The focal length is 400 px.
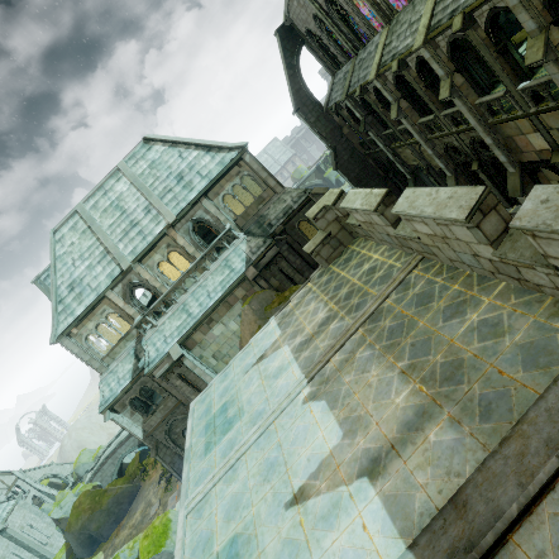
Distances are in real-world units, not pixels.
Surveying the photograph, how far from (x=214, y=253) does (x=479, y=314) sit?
21767 millimetres

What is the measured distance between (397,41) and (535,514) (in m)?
24.5

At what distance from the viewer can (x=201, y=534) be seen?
9162mm

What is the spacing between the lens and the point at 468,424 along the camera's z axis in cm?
584

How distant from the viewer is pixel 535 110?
17.0m

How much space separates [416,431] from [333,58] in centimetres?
3642

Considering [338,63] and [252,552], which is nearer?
[252,552]

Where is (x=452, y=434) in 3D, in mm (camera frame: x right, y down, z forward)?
(2486, 2198, 5944)

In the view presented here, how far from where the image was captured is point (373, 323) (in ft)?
31.4

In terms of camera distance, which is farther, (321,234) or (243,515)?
(321,234)

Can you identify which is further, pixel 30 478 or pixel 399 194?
pixel 30 478

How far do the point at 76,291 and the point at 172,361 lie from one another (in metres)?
8.97

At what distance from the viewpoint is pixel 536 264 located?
5544 millimetres

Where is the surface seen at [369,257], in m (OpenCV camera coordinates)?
(2.78, -0.71, 12.30)

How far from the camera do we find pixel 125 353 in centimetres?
2977

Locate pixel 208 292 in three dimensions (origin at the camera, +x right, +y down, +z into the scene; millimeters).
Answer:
(-4651, 761, 26982)

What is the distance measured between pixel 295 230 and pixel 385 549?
965 inches

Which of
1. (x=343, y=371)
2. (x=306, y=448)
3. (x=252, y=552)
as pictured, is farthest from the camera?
(x=343, y=371)

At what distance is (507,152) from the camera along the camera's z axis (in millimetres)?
20598

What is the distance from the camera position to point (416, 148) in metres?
28.8

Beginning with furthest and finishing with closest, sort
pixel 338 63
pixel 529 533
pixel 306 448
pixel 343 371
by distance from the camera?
1. pixel 338 63
2. pixel 343 371
3. pixel 306 448
4. pixel 529 533

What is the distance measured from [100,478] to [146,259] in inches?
1481

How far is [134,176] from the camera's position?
30086 millimetres
